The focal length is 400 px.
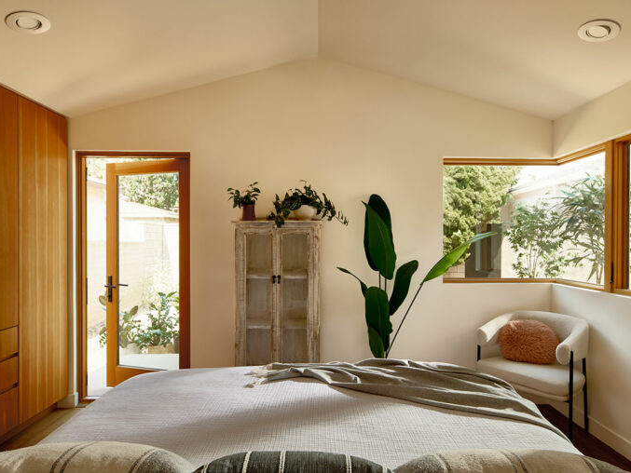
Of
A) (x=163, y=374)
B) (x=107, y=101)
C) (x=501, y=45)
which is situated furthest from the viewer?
(x=107, y=101)

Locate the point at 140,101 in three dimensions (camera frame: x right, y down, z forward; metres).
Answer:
(-1.44, -1.12, 3.35)

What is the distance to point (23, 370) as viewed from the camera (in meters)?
2.78

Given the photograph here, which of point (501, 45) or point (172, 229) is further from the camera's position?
point (172, 229)

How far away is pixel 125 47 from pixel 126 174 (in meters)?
1.22

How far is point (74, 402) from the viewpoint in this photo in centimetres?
329

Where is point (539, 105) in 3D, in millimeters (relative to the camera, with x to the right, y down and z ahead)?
(1769, -1035, 3156)

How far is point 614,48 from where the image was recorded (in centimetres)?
221

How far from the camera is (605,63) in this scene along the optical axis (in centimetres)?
236

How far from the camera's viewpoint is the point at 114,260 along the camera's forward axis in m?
3.49

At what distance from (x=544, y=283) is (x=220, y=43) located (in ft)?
10.4

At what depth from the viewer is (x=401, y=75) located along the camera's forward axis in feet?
10.9

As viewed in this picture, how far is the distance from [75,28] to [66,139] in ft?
4.31

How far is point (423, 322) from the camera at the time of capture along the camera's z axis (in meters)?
3.40

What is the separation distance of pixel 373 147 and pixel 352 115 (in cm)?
32

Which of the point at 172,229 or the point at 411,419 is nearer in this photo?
the point at 411,419

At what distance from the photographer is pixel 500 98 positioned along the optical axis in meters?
3.23

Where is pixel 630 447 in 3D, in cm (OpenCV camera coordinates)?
(196, 131, 247)

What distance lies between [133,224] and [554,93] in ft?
11.4

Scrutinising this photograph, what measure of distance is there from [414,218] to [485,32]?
1468mm

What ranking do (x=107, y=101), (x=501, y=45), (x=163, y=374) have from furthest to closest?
(x=107, y=101), (x=501, y=45), (x=163, y=374)

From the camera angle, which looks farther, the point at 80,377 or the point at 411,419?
the point at 80,377

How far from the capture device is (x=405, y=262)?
339cm
